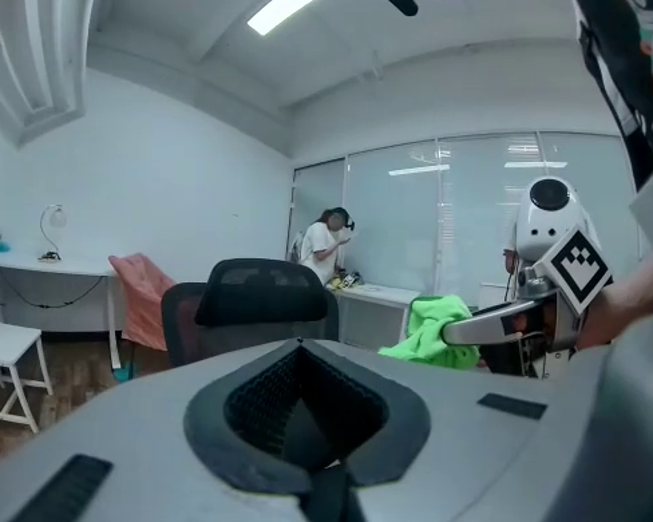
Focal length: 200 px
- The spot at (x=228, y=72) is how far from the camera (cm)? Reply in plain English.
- In camera coordinates, the spot at (x=228, y=72) has a depth of 184.0 cm.
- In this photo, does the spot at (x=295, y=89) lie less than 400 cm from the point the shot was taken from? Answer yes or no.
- Yes
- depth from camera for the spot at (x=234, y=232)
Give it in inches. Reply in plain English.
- The spot at (x=234, y=232) is at a depth of 89.6 in.
